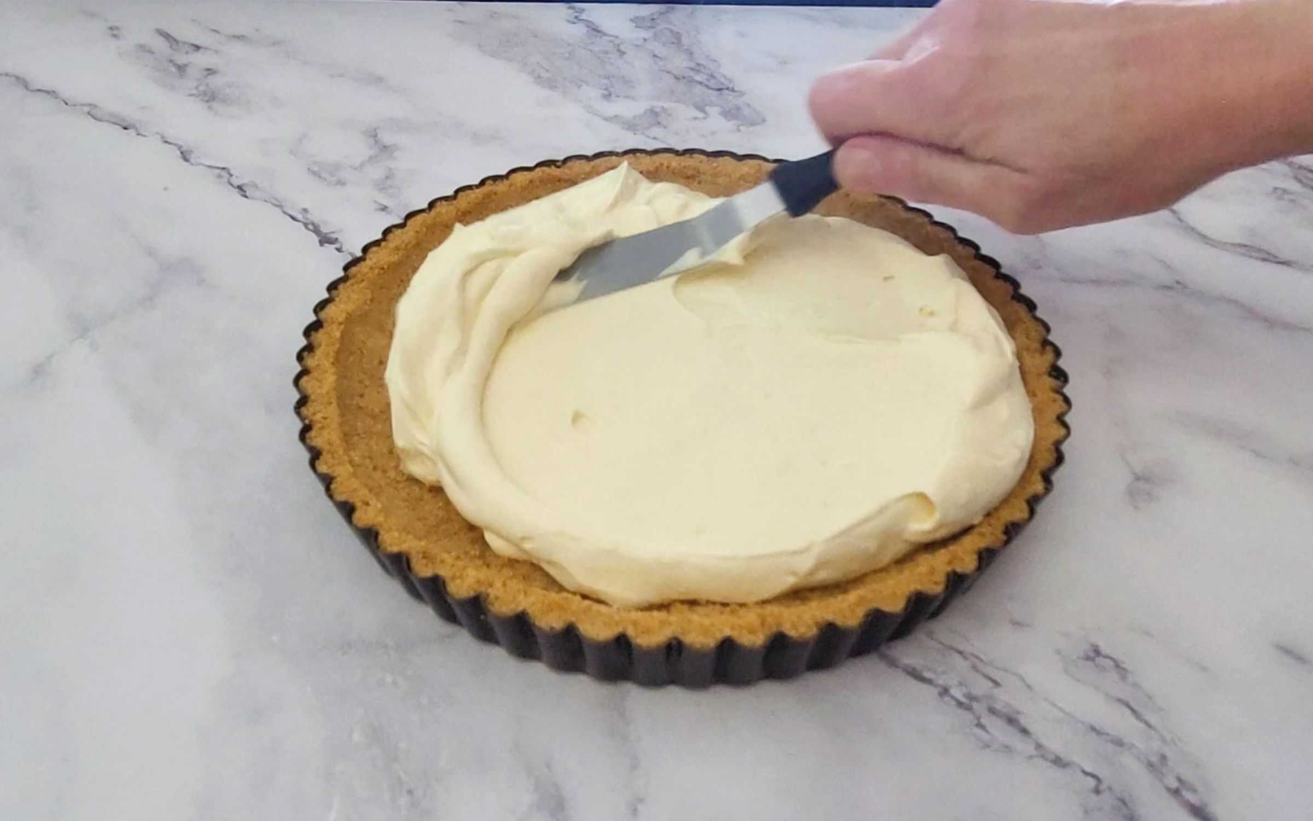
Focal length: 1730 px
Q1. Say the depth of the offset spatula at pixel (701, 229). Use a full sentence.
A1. The offset spatula at pixel (701, 229) lies at roughly 60 cm from the camera.

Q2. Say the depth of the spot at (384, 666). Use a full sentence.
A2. The spot at (384, 666) lies at roughly 55 cm from the camera.

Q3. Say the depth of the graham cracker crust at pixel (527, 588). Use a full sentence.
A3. The graham cracker crust at pixel (527, 588) lies at roughly 52 cm from the camera.

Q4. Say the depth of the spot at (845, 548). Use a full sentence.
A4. The spot at (845, 548) lies at roughly 52 cm from the camera.

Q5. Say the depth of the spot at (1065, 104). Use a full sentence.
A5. The spot at (1065, 104) lies at roughly 55 cm from the camera.

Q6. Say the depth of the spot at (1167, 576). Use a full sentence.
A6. The spot at (1167, 576) lies at roughly 57 cm from the camera.

